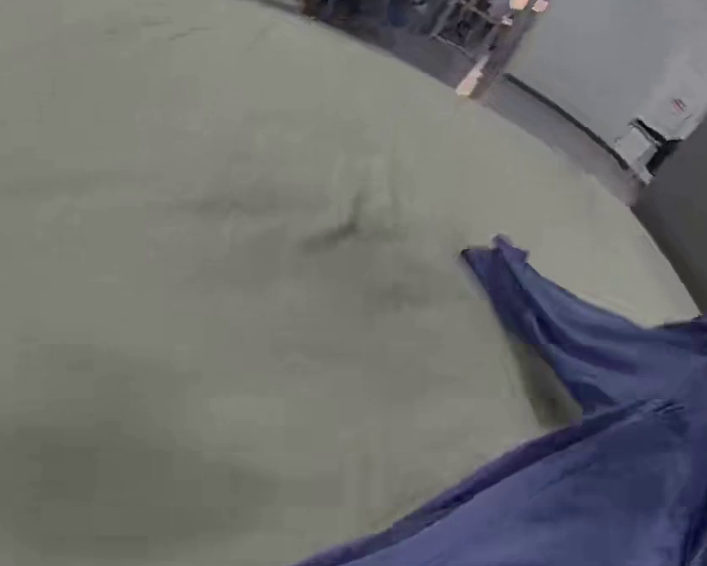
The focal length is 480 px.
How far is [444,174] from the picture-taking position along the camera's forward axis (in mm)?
703

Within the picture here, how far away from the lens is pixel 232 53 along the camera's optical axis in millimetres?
710

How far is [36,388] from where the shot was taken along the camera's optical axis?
214 mm

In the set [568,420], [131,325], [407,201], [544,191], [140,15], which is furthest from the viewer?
[544,191]

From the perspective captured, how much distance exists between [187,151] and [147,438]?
30.5 cm

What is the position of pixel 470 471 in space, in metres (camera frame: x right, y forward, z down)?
(0.088, 0.324, 0.128)

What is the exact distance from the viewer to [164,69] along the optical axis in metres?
0.568

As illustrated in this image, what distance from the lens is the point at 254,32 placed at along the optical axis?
2.829 ft

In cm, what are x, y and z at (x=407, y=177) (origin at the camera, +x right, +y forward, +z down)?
(7.2, 62.4, -13.6)

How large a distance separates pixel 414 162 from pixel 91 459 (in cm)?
58.0

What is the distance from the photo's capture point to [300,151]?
541mm

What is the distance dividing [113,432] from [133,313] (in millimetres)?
85

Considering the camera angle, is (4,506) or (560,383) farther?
(560,383)

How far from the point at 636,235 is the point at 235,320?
1.287 metres

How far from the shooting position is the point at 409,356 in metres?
0.378

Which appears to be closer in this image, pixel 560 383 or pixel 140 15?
pixel 560 383

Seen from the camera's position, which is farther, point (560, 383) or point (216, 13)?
point (216, 13)

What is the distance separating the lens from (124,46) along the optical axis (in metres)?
0.587

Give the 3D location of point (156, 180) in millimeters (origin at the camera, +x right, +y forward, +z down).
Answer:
(-161, 386, -93)

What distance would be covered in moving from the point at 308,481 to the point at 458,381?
0.173 meters

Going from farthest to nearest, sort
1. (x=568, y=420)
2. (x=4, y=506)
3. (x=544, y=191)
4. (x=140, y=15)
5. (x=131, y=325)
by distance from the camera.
1. (x=544, y=191)
2. (x=140, y=15)
3. (x=568, y=420)
4. (x=131, y=325)
5. (x=4, y=506)

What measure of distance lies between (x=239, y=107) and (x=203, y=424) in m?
0.433

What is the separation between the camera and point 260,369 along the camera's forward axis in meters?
0.297
